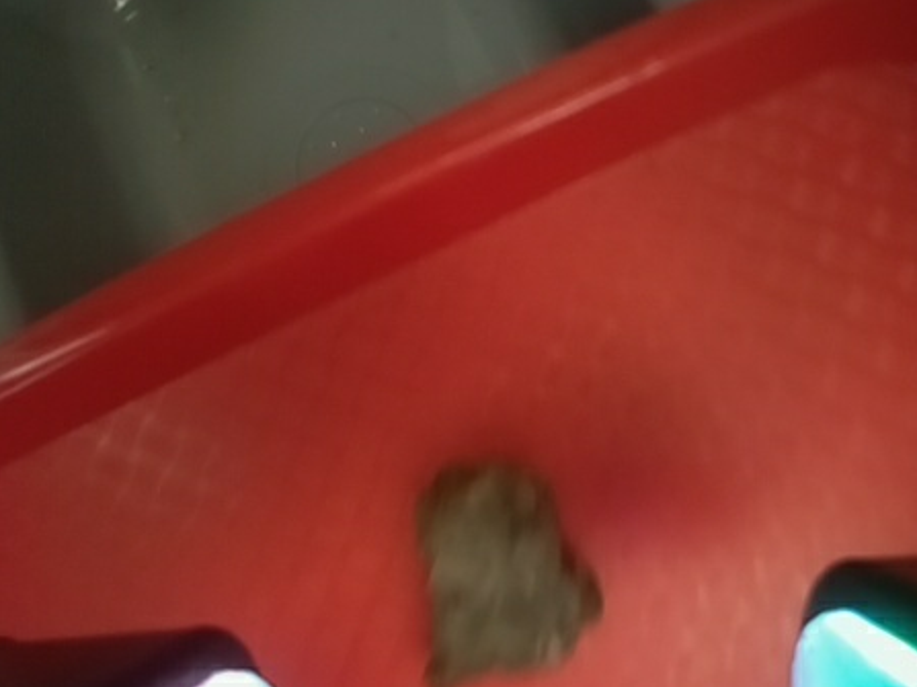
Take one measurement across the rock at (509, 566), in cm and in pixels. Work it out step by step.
Physical size ≈ 4.1 cm
Edges: (501, 459), (517, 674)
Size in pixels = √((517 − 501)² + (674 − 459)²) = 216 px
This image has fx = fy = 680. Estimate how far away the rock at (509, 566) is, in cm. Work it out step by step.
Depth = focal length × physical size / size in pixels = 680 × 4.1 / 216 = 12.9 cm
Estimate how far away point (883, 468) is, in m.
0.127
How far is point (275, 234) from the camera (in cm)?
12.1
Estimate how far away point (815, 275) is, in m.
0.129
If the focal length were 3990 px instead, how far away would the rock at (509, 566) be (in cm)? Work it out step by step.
Depth = focal length × physical size / size in pixels = 3990 × 4.1 / 216 = 75.7 cm
